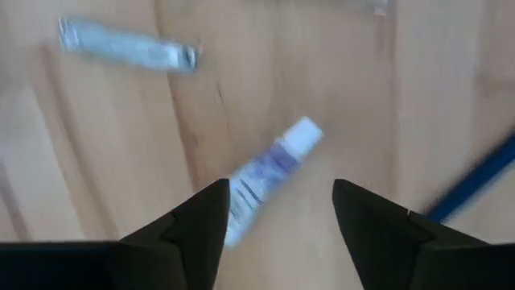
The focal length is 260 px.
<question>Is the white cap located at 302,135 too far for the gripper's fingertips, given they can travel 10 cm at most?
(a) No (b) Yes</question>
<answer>a</answer>
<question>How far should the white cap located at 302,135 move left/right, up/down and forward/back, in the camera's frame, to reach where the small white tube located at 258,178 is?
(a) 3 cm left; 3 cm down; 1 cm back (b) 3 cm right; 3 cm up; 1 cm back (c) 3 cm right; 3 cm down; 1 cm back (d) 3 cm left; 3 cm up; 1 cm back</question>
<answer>a</answer>
